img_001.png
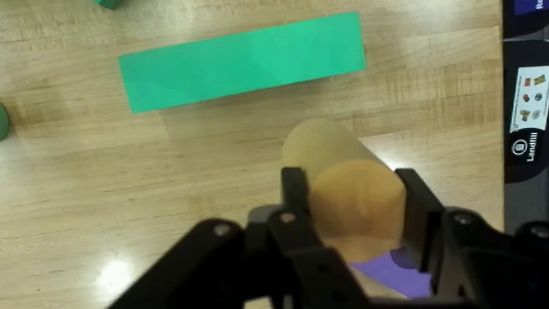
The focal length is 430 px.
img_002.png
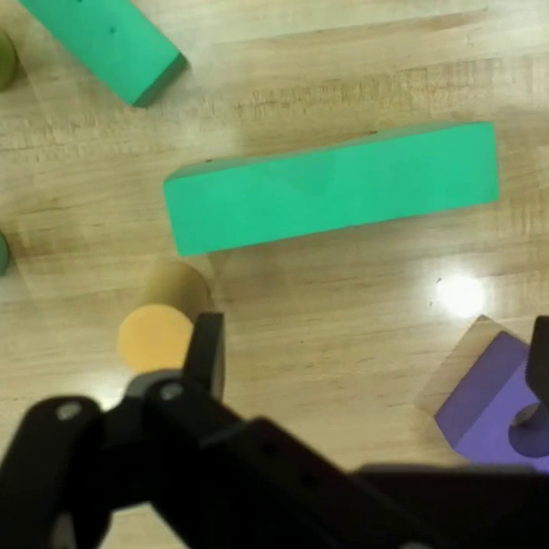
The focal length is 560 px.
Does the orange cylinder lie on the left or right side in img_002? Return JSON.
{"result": "left"}
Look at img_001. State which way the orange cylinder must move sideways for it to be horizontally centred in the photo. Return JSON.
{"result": "left"}
